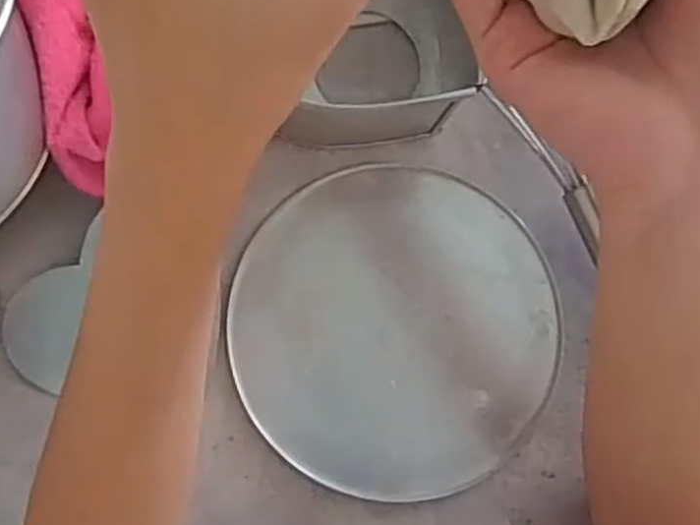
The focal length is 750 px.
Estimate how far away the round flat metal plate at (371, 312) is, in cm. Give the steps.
Edges: (391, 163), (391, 504)
Actual size: about 17.9 cm
Size in pixels = 504 - 163 = 341 px
Depth = focal length * actual size / size in pixels = 750 * 17.9 / 341 = 39.4 cm
